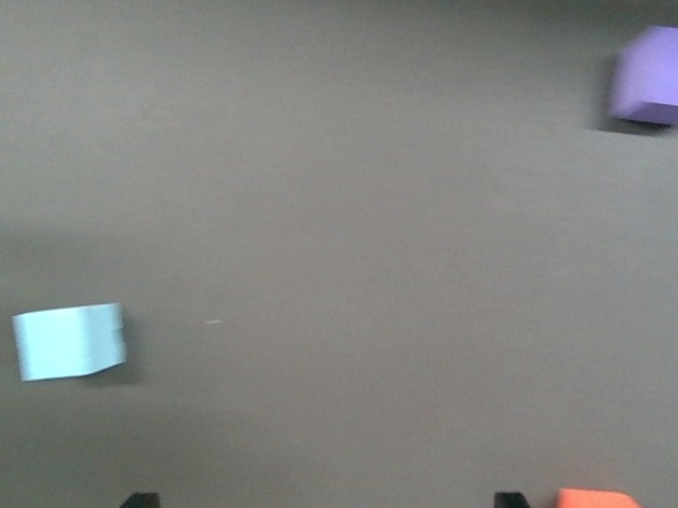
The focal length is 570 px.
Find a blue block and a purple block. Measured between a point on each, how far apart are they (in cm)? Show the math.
Blue block: pixel (62, 340), depth: about 49.9 cm
Purple block: pixel (677, 72), depth: about 45.5 cm
Difference in the image plane: about 56.5 cm
Depth difference = 49.9 - 45.5 = 4.4 cm
Total distance = sqrt(difference in the image plane^2 + depth difference^2) = sqrt(56.5^2 + 4.4^2) = 56.7 cm
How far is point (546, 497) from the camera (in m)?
0.555
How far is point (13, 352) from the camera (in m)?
0.564
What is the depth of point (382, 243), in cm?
53.5
